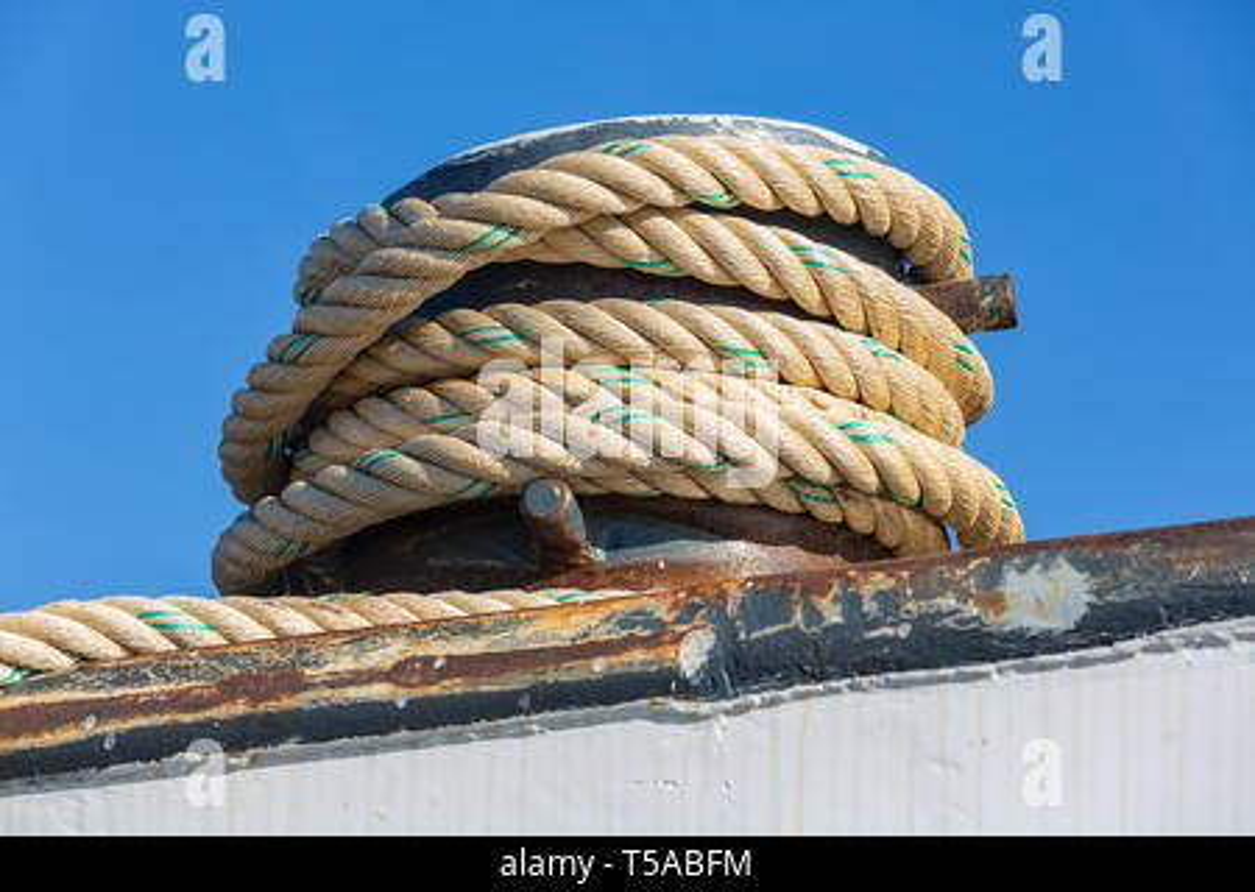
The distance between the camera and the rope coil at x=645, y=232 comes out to 1.49 meters.
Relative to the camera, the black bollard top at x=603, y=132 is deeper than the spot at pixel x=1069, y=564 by 0.40 meters.
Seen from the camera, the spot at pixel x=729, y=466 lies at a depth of 1.44 meters.
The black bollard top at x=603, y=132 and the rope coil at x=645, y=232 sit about 0.09 meters from each other.
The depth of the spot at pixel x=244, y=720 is 1.19 meters.
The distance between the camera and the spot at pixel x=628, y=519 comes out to 1.47 meters.
